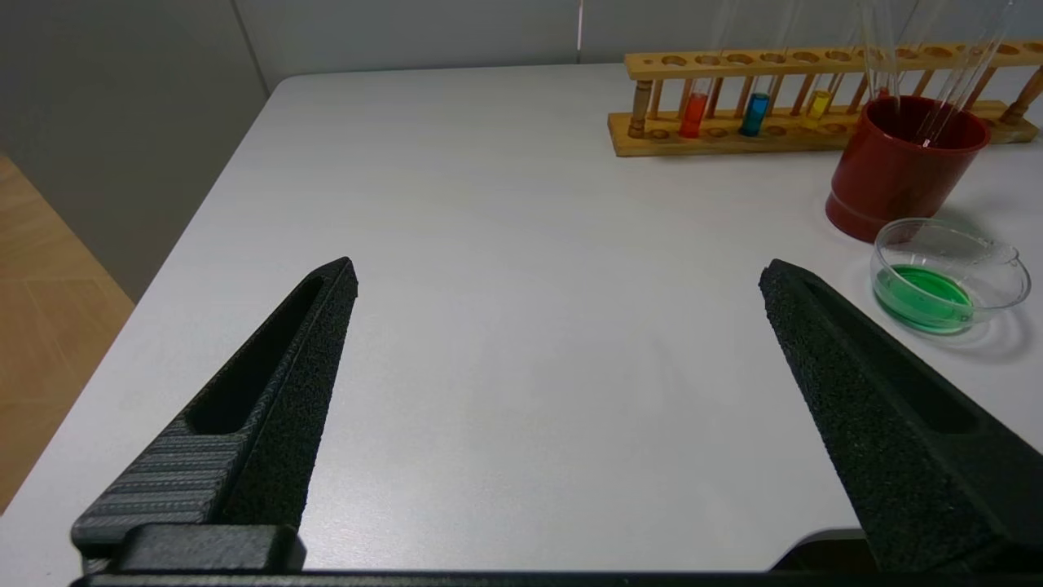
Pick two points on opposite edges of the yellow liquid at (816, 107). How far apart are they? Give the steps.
True span ≈ 4.2 cm
Opposite edges: (809, 127), (824, 90)
Span in the image = √((824 - 809)² + (127 - 90)²) = 40 px
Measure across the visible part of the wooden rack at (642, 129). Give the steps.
True span ≈ 10.0 cm
Opposite edges: (736, 51), (739, 152)
Span in the image = √((739 - 736)² + (152 - 51)²) = 101 px
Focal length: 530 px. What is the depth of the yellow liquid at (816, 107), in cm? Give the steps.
Depth = focal length · true span / span in the image = 530 · 4.2 / 40 = 55.6 cm
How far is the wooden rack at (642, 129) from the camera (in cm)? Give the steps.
Depth = focal length · true span / span in the image = 530 · 10.0 / 101 = 52.5 cm
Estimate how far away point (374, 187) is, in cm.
51.1
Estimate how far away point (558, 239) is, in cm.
44.4
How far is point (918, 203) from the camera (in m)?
0.410
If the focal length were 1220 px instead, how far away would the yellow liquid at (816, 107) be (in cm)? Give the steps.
Depth = focal length · true span / span in the image = 1220 · 4.2 / 40 = 128.1 cm
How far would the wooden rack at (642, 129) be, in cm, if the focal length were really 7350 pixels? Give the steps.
Depth = focal length · true span / span in the image = 7350 · 10.0 / 101 = 727.7 cm
